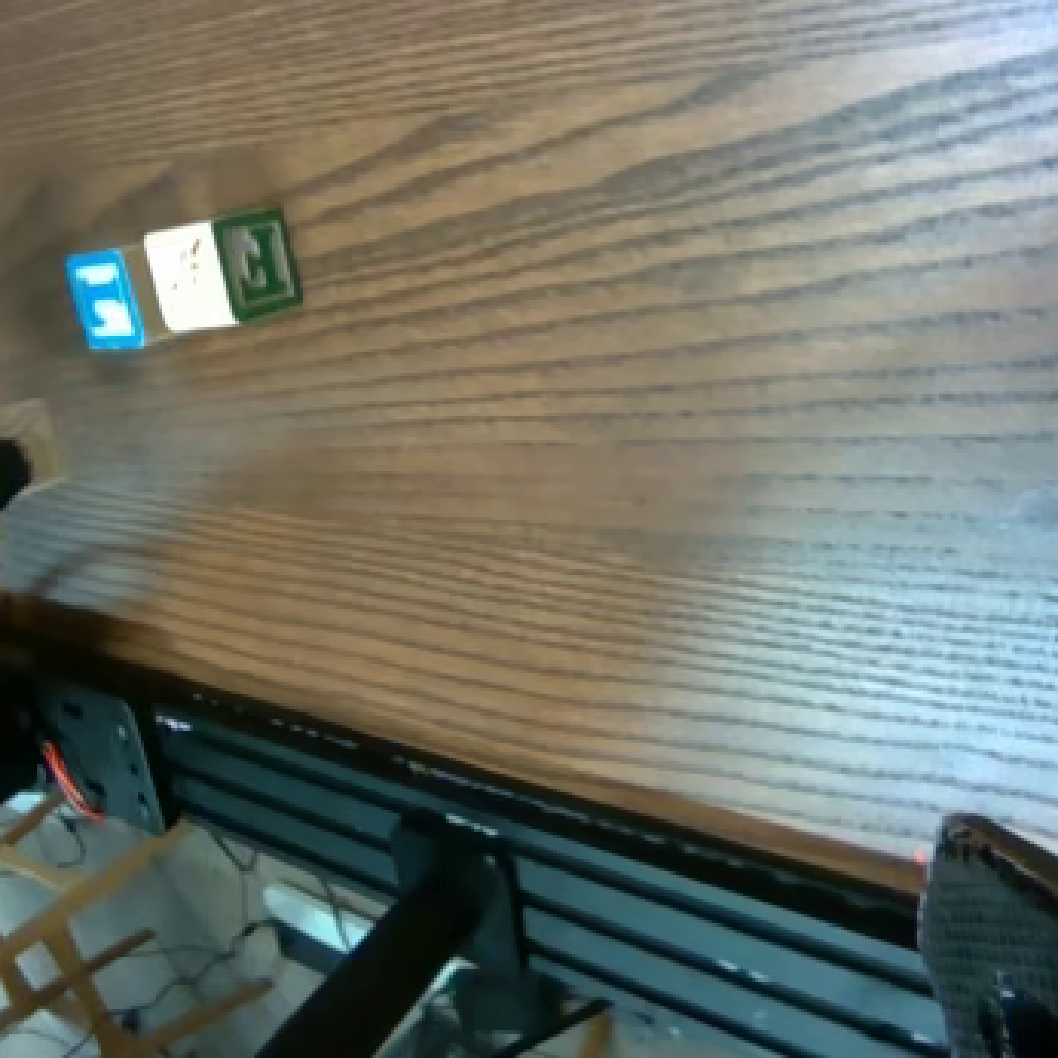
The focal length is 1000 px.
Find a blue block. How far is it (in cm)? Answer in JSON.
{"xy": [99, 276], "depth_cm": 31.5}
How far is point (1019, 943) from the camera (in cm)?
8.0
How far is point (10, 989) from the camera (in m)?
2.015
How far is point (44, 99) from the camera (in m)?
0.342
